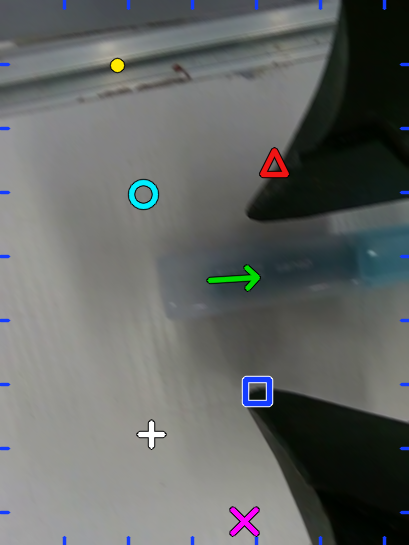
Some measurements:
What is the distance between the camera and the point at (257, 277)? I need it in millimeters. 145 mm
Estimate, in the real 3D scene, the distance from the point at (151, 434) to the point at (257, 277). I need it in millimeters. 73 mm
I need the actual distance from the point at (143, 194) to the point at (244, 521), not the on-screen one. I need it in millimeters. 136 mm
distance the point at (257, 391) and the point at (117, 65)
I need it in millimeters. 137 mm
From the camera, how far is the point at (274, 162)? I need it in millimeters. 158 mm
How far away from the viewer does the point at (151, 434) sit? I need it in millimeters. 148 mm
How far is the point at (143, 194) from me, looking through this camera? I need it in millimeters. 150 mm
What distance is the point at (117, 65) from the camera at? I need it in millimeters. 155 mm
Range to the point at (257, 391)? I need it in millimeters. 145 mm
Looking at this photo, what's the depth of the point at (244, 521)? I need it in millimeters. 153 mm
